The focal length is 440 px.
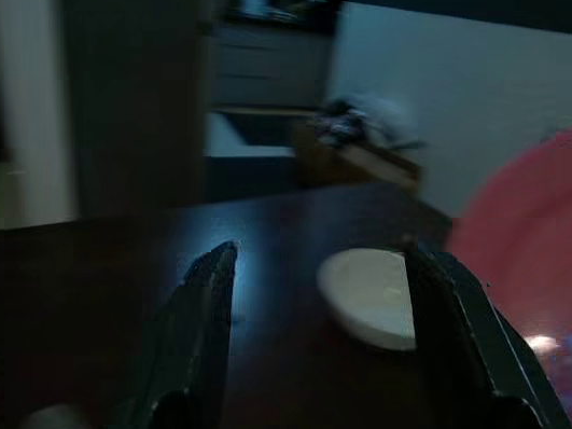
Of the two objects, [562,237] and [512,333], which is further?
[562,237]

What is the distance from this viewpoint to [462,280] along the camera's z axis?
0.279 feet

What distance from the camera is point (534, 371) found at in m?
0.07

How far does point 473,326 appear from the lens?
7.5 cm

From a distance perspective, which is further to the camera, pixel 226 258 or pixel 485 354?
pixel 226 258

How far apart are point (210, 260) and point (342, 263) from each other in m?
0.43

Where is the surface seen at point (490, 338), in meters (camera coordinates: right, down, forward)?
(0.034, 0.021, 0.073)

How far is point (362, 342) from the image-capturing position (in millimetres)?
461

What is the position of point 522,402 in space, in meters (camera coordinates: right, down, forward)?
(0.035, 0.027, 0.065)

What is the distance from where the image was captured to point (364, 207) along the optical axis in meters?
0.81

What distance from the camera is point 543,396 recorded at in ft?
0.21

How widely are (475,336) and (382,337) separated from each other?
0.36m

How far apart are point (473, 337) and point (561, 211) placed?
0.18 meters

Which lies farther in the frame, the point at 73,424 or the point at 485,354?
the point at 73,424

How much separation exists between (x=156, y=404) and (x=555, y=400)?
0.06m

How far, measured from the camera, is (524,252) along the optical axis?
227 millimetres

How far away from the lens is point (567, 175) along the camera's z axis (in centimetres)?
22.2

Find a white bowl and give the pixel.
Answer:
(366, 299)
